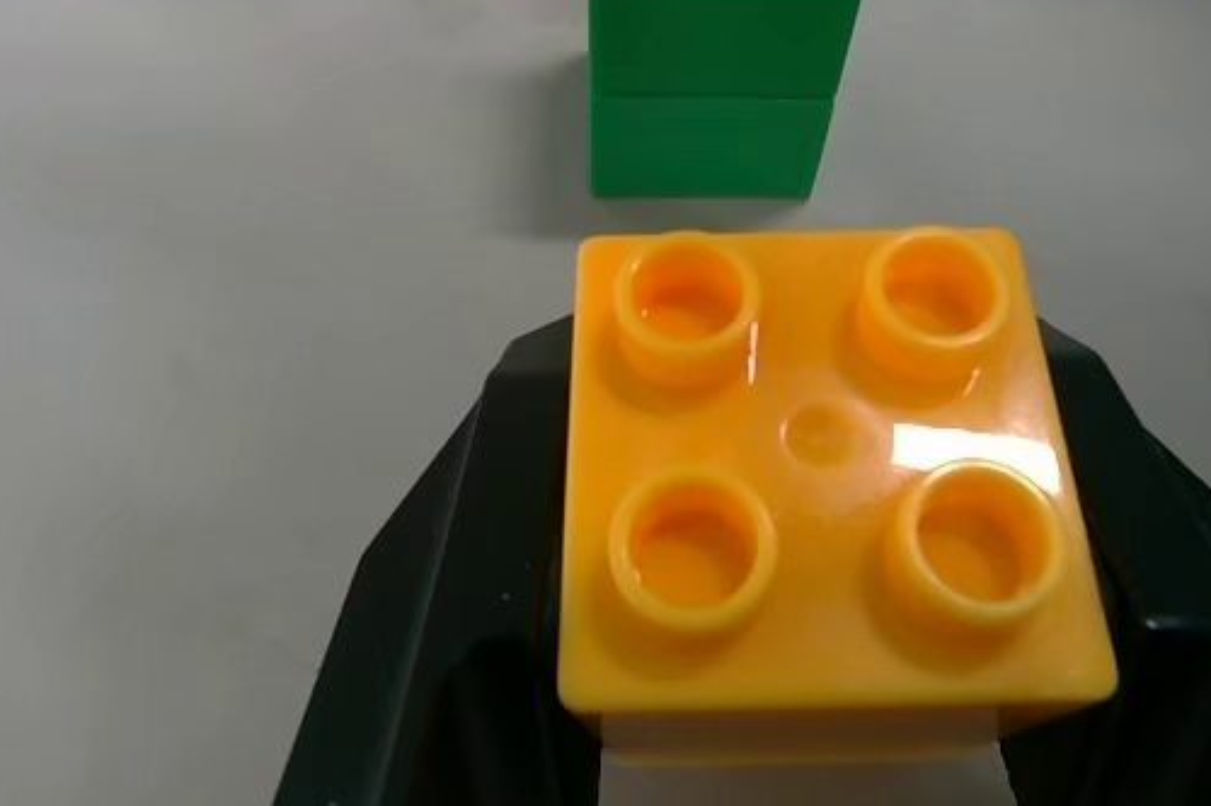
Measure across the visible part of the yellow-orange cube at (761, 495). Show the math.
Real size ≈ 3.5 cm
Edge pixels: (569, 499), (1075, 489)
Size in pixels = √((1075 - 569)² + (499 - 489)²) = 506 px
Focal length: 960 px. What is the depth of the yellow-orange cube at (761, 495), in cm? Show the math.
Depth = focal length · real size / size in pixels = 960 · 3.5 / 506 = 6.6 cm
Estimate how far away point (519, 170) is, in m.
0.131
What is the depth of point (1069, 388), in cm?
7.7
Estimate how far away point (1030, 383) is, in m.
0.069
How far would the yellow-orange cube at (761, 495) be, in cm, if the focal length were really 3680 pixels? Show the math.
Depth = focal length · real size / size in pixels = 3680 · 3.5 / 506 = 25.5 cm
